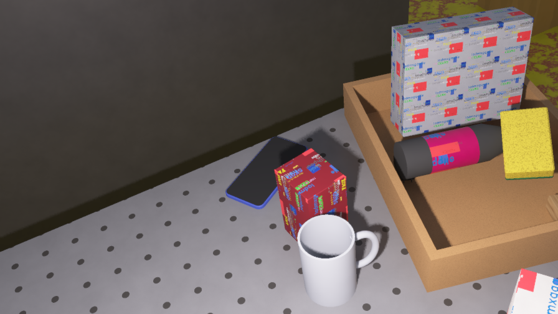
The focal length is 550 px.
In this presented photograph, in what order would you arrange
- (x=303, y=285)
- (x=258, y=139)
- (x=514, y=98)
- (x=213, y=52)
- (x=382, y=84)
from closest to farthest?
1. (x=303, y=285)
2. (x=514, y=98)
3. (x=382, y=84)
4. (x=213, y=52)
5. (x=258, y=139)

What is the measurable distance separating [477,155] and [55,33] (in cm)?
72.6

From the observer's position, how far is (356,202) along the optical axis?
880 mm

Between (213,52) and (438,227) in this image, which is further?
(213,52)

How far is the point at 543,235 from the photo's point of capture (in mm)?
710

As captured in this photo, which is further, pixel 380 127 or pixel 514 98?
pixel 380 127

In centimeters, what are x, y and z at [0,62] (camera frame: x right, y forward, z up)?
(-47.3, 92.6, 16.0)

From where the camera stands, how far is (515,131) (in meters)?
0.812

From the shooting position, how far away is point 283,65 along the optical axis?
120.1cm

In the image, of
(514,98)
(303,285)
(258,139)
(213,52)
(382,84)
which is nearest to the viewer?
(303,285)

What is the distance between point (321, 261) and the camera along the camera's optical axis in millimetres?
680

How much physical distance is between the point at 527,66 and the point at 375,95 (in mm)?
1669

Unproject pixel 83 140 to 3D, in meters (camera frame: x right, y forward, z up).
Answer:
(-0.389, 1.088, 0.033)

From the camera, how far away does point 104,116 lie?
107.7 cm

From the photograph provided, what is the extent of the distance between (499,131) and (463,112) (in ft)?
0.237

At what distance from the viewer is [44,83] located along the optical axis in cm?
98.2

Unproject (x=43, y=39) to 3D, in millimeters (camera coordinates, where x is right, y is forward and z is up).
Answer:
(-403, 936, 201)

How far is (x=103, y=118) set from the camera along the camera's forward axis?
1.079 metres

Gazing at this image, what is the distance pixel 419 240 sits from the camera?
72.9 centimetres

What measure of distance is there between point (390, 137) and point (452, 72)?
0.567 feet

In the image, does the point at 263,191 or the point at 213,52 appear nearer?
the point at 263,191

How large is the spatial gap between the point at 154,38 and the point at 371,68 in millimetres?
550

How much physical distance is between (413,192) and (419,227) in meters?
0.147
